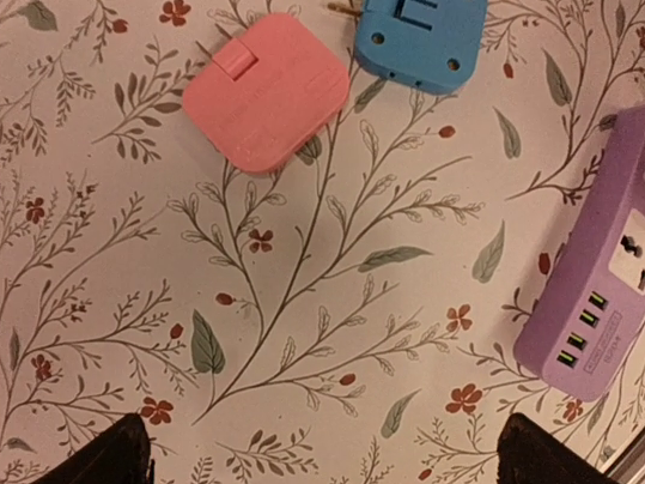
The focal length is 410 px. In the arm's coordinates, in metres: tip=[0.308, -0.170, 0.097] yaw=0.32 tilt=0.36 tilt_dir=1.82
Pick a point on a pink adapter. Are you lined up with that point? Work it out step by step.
Pink adapter: pixel (274, 84)
Where the gripper would land: (319, 329)
Gap right in the picture ≈ -0.019 m
Gap up in the picture ≈ 0.111 m
Picture right, in the arm's axes = (cos(yaw), sin(yaw)) = (cos(0.32), sin(0.32)) = (0.949, 0.315)
Picture up, in the arm's axes = (-sin(yaw), cos(yaw)) = (-0.315, 0.949)
Move = gap right × picture right + gap up × picture up = -0.019 × (0.949, 0.315) + 0.111 × (-0.315, 0.949) = (-0.053, 0.099) m
Goal = tip + move = (0.308, -0.170) + (-0.053, 0.099) = (0.255, -0.071) m
Length of the move = √((-0.053)² + 0.099²) = 0.112 m
Lined up (within 0.02 m)? 0.112 ≥ 0.02, so no
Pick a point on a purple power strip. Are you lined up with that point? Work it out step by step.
Purple power strip: pixel (580, 330)
Where the gripper would land: (319, 329)
Gap right in the picture ≈ 0.122 m
Gap up in the picture ≈ 0.002 m
Picture right, in the arm's axes = (cos(yaw), sin(yaw)) = (cos(0.32), sin(0.32)) = (0.949, 0.315)
Picture up, in the arm's axes = (-sin(yaw), cos(yaw)) = (-0.315, 0.949)
Move = gap right × picture right + gap up × picture up = 0.122 × (0.949, 0.315) + 0.002 × (-0.315, 0.949) = (0.115, 0.040) m
Goal = tip + move = (0.308, -0.170) + (0.115, 0.040) = (0.423, -0.130) m
Length of the move = √(0.115² + 0.040²) = 0.122 m
Lined up (within 0.02 m)? 0.122 ≥ 0.02, so no
